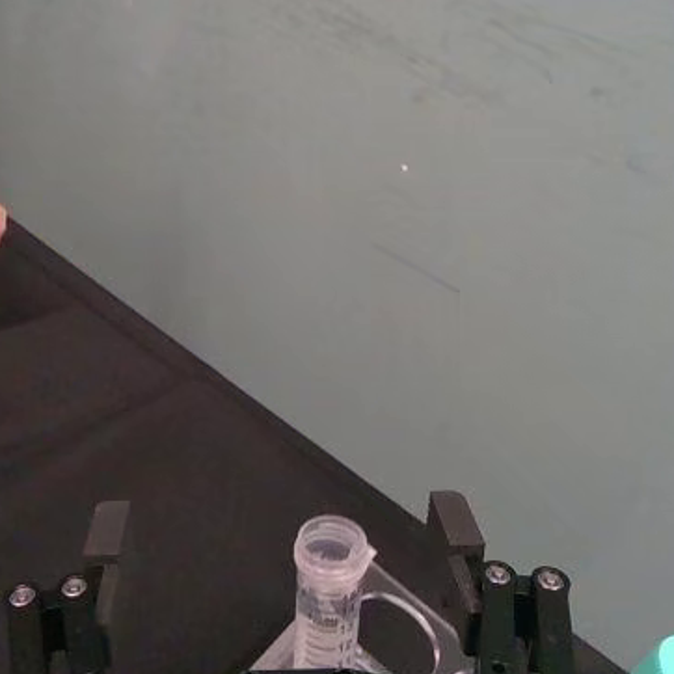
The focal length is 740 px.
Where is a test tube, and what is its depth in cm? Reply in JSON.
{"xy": [332, 552], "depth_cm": 18.5}
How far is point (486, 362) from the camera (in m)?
0.710
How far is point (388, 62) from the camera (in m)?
0.698
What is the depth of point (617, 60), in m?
0.588
